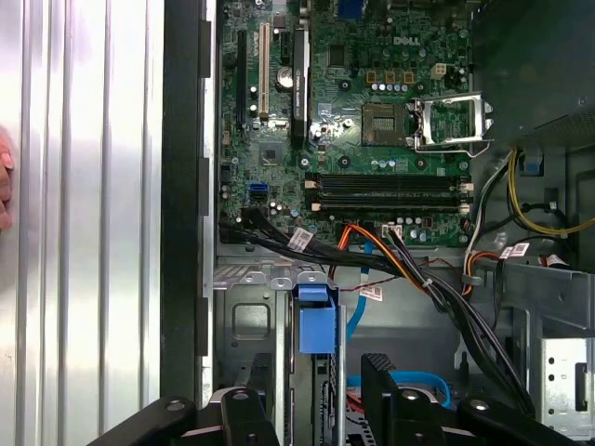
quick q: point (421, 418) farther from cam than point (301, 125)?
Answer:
No.
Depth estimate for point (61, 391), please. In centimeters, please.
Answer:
36.3 cm.
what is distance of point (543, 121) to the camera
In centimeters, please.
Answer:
27.3 cm.
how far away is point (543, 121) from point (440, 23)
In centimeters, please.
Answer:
16.0 cm.
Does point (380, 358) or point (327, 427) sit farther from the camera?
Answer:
Point (327, 427).
